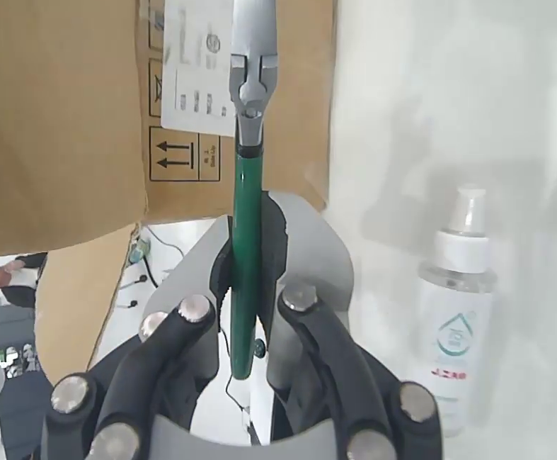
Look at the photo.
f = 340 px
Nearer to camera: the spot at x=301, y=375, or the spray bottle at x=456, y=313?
spot at x=301, y=375

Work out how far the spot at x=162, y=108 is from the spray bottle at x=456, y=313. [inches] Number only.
7.7

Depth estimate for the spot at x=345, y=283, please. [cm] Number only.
9.6

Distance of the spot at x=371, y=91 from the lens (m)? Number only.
0.244

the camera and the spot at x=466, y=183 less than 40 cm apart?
yes

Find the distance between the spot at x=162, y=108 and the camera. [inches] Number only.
7.4

